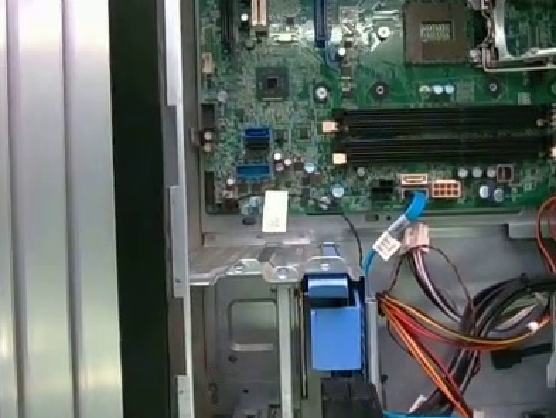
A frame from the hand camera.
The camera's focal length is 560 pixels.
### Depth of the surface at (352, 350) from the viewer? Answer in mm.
approximately 236 mm

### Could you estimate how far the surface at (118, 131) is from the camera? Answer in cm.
approximately 22.0 cm

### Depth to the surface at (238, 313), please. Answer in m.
approximately 0.394 m

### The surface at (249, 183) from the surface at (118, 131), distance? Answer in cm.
approximately 15.9 cm

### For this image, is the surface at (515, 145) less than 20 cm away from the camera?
no

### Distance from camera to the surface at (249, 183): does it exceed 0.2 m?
yes

